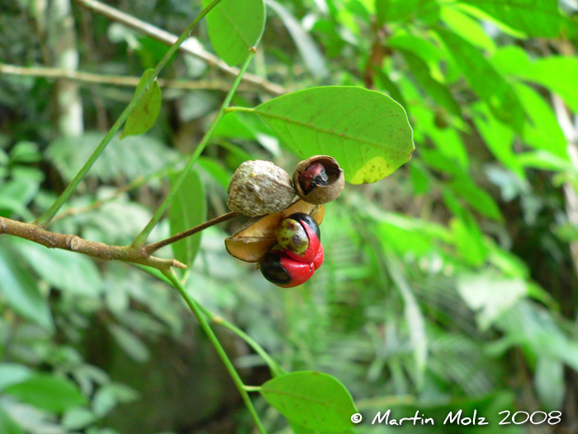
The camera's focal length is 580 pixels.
> Checking: how far is the green leaf seen at (343,129) from my camera right now?
15.4 cm
> What gripper opening do I need for the brown unopened capsule seen at (259,189)?
1.6 cm
> I need the width of the green leaf seen at (343,129).
2.4 cm
> How far off is the thin stem seen at (193,156) from the green leaf seen at (343,129)?
4.0 cm
